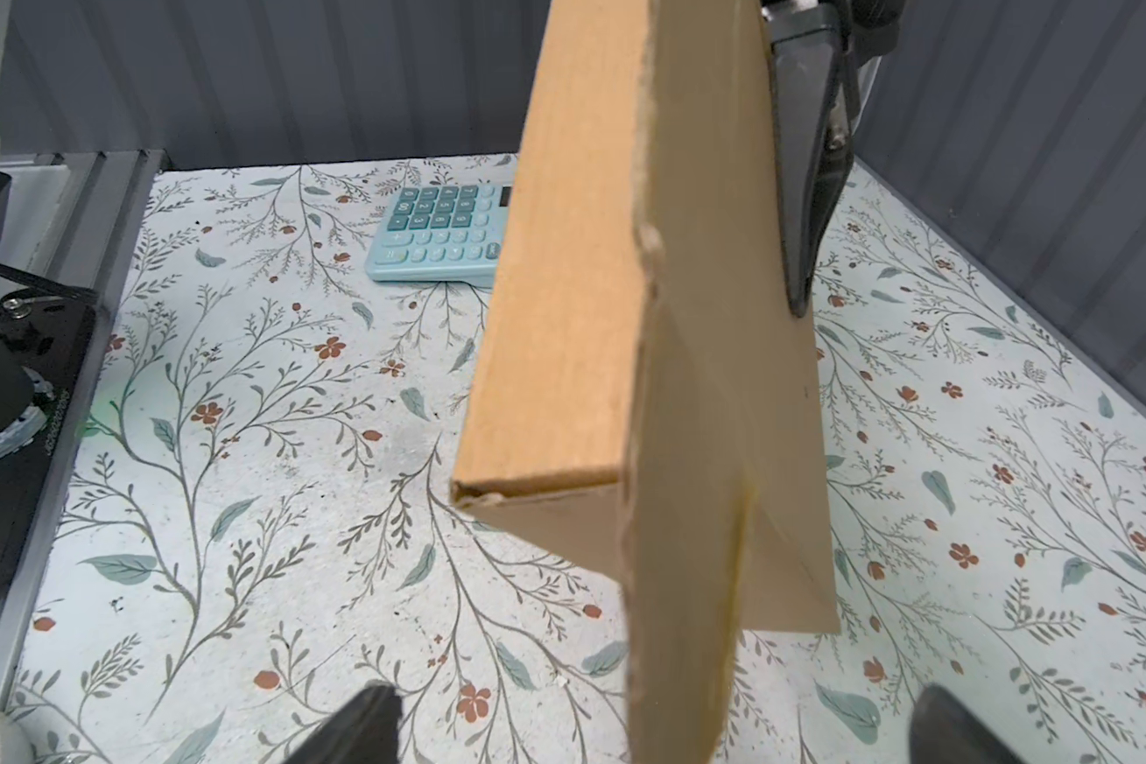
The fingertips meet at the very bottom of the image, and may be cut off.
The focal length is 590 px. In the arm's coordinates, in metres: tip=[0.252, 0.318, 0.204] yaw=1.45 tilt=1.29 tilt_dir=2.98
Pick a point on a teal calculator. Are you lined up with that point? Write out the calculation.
Teal calculator: at (443, 234)
Spot straight below the gripper: (664, 721)
Offset right in the picture ≈ -0.155 m
Offset up in the picture ≈ 0.384 m
Picture right, in the arm's axes = (cos(yaw), sin(yaw)) = (cos(1.45), sin(1.45)) = (0.121, 0.993)
Picture up, in the arm's axes = (-sin(yaw), cos(yaw)) = (-0.993, 0.121)
Move = offset right × picture right + offset up × picture up = -0.155 × (0.121, 0.993) + 0.384 × (-0.993, 0.121) = (-0.400, -0.107) m
Target = tip + move = (0.252, 0.318) + (-0.400, -0.107) = (-0.148, 0.211) m
Length of the move = √((-0.400)² + (-0.107)²) = 0.414 m
Lined up (within 0.02 m)? 0.414 ≥ 0.02, so no
